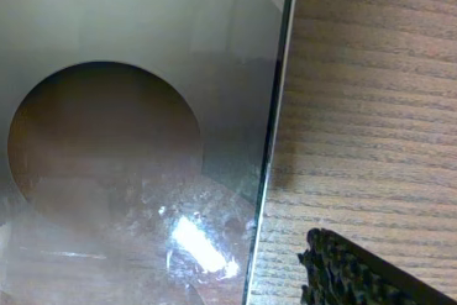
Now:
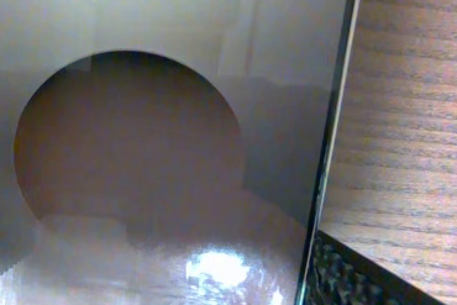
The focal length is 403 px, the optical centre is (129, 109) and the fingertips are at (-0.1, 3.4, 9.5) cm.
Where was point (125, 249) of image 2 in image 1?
[103, 228]
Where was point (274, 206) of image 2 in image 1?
[228, 190]
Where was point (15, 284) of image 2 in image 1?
[6, 260]
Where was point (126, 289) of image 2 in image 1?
[105, 262]
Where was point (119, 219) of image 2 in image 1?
[99, 201]
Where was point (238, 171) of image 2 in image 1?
[198, 162]
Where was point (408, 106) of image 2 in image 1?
[340, 105]
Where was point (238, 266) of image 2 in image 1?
[200, 240]
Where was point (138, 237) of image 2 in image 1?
[115, 218]
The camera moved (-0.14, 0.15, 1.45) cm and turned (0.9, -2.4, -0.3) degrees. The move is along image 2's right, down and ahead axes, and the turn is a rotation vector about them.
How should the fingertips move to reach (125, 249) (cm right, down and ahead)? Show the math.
In image 1: (103, 228)
Lens distortion: small
Without the rotation = (103, 228) rotated by (-0.9, 2.4, 0.3) degrees = (119, 235)
Disparity in y = 235 - 249 = -14 px
Pixels from centre = 235 - 109 = 126 px
Depth = (focal length · move down - pixels from centre · move ahead) / disparity = (403 · 0.15 - 126 · 1.45) / (-14) = (60.45 - 182.7) / (-14) = -122.25 / (-14) = 8.7 cm
Right of the camera = (x - centre x) · depth / focal length = (125 - 129) · 8.7 / 403 = -0.1 cm
Down from the camera = (y - centre y) · depth / focal length = (249 - 109) · 8.7 / 403 = 3.0 cm
Offset = (right, down, depth) - fingertips = (-0.1, 3.0, 8.7) - (-0.1, 3.4, 9.5) = (0.0, -0.4, -0.8) cm
Would the fingertips close on that exact spot? yes
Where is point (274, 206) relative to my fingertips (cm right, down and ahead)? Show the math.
In image 1: (228, 190)
Lens distortion: small
Without the rotation = (228, 190) rotated by (-0.9, 2.4, 0.3) degrees = (246, 198)
Disparity in x = 246 - 274 = -28 px
Pixels from centre = 246 - 129 = 117 px
Depth = (focal length · move right - pixels from centre · move ahead) / disparity = (403 · (-0.14) - 117 · 1.45) / (-28) = (-56.42 - 169.65) / (-28) = -226.07 / (-28) = 8.1 cm
Right of the camera = (x - centre x) · depth / focal length = (274 - 129) · 8.1 / 403 = 2.9 cm
Down from the camera = (y - centre y) · depth / focal length = (206 - 109) · 8.1 / 403 = 1.9 cm
Offset = (right, down, depth) - fingertips = (2.9, 1.9, 8.1) - (-0.1, 3.4, 9.5) = (3.0, -1.5, -1.4) cm
Would the fingertips close on that exact spot? no
